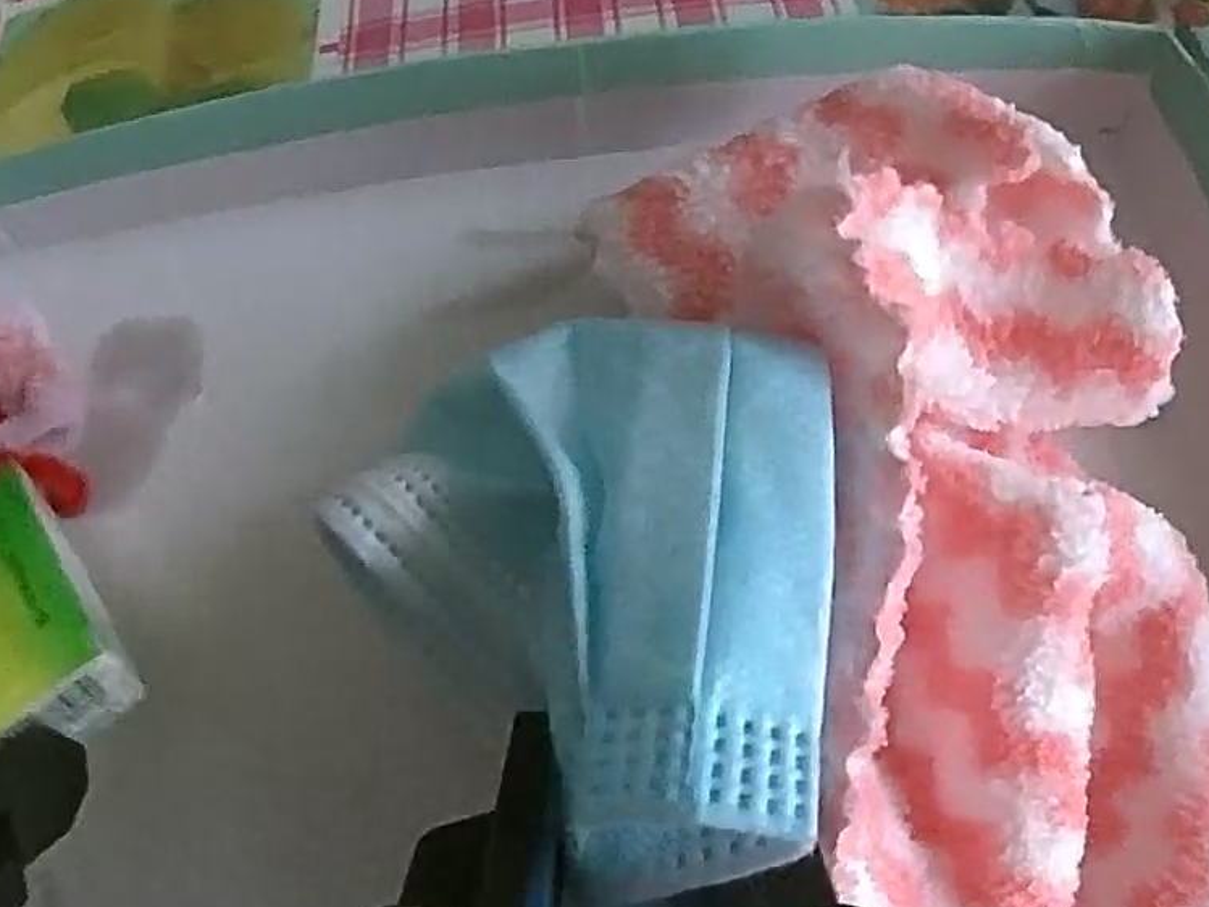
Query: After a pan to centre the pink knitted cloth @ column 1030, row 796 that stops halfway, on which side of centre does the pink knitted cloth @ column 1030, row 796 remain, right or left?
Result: right
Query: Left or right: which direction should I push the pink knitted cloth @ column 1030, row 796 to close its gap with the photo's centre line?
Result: left
